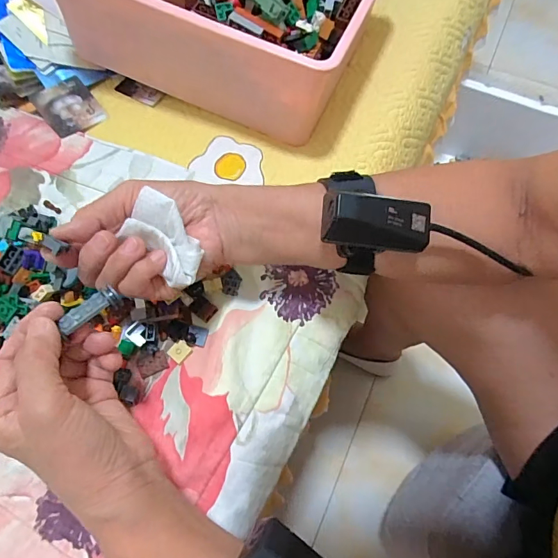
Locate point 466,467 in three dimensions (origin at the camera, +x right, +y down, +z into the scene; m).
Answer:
(0.241, 0.245, 0.533)

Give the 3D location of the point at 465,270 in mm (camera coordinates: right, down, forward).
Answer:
(138, -6, 316)

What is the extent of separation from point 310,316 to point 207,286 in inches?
3.69

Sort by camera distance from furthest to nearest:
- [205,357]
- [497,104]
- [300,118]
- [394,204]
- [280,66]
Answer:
[497,104] → [300,118] → [280,66] → [205,357] → [394,204]

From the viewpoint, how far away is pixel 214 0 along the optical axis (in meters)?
0.400

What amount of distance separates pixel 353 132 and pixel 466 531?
45.9cm

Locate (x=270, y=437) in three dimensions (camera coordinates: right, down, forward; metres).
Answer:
(-0.007, 0.126, 0.321)

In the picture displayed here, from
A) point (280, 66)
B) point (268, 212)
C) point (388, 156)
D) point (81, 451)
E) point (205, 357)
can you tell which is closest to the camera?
point (81, 451)

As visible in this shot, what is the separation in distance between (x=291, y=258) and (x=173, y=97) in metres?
0.276

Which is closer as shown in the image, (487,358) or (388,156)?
(487,358)

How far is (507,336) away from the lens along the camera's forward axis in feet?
1.233

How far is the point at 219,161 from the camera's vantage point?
0.434 m

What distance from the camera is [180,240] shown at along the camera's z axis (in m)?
0.284

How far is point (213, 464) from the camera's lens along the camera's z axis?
0.985ft

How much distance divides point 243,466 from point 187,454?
0.146 feet

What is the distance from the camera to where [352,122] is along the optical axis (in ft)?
1.548

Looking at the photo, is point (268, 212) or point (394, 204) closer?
point (394, 204)

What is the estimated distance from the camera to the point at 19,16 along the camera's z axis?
0.461 metres

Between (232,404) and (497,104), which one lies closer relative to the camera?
(232,404)

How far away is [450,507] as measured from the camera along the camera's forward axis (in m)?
0.478

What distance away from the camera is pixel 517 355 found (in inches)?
15.07

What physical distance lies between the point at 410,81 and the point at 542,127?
1.800 feet

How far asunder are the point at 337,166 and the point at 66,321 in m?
0.302
